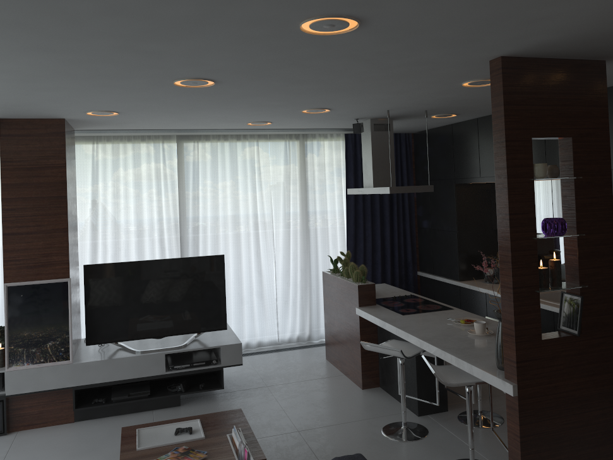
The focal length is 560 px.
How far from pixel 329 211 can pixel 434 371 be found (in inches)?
145

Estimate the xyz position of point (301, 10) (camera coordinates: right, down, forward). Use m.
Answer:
(-0.02, -0.85, 2.09)

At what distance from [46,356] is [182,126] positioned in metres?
2.40

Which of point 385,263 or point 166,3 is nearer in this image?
point 166,3

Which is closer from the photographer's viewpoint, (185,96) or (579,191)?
(579,191)

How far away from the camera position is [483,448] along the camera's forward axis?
4061 millimetres

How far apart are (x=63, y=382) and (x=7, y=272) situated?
1014 millimetres

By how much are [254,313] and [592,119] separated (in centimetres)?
456

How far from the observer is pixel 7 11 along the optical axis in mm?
1981

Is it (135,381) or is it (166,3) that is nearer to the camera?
(166,3)

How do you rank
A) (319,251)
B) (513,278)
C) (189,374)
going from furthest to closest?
1. (319,251)
2. (189,374)
3. (513,278)

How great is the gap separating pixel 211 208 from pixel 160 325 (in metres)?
1.80

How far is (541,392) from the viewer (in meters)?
3.15

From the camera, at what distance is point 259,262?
6.71 metres

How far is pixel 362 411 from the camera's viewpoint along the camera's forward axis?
4.80 meters

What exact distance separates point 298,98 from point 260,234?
114 inches

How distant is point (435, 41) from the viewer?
2.62m

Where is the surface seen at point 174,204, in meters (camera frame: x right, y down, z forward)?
(-1.52, -0.30, 6.45)

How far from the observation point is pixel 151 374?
4959 millimetres

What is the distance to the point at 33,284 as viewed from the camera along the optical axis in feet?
15.4

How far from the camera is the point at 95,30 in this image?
7.38ft

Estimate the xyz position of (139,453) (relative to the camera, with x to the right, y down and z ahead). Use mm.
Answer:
(-986, 1316, 3448)

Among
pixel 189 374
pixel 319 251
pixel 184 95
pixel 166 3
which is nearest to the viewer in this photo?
pixel 166 3
